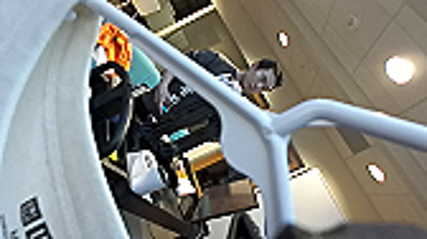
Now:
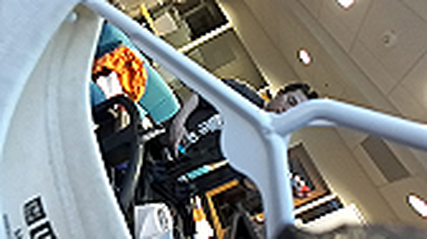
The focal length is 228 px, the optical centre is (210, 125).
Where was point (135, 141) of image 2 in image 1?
[126, 96]
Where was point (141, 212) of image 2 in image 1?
[132, 157]
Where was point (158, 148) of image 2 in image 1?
[144, 113]
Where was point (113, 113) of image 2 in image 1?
[104, 77]
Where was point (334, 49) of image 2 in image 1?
[308, 31]
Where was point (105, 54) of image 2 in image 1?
hidden
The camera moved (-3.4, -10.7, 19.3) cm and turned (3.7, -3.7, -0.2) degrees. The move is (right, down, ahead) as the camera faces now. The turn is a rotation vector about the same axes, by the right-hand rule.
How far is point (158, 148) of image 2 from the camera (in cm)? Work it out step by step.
In image 1: (144, 113)
Lens distortion: small
Corrected for the turn = (144, 113) rotated by (-3.7, 3.7, 0.2) degrees = (160, 128)
Parallax in y = 128 - 148 = -20 px
Pixels from centre = 128 - 125 = 3 px
Depth = (focal length * move down - pixels from centre * move ahead) / parallax = (228 * (-10.7) - 3 * 19.3) / (-20) = (-2439.6 - 57.9) / (-20) = -2497.5 / (-20) = 124.9 cm
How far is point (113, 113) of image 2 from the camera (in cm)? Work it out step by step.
In image 1: (104, 77)
Lens distortion: small
Corrected for the turn = (104, 77) rotated by (-3.7, 3.7, 0.2) degrees = (123, 93)
Parallax in y = 93 - 113 = -20 px
Pixels from centre = 93 - 125 = -32 px
Depth = (focal length * move down - pixels from centre * move ahead) / parallax = (228 * (-10.7) - (-32) * 19.3) / (-20) = (-2439.6 - (-617.6)) / (-20) = -1822 / (-20) = 91.1 cm
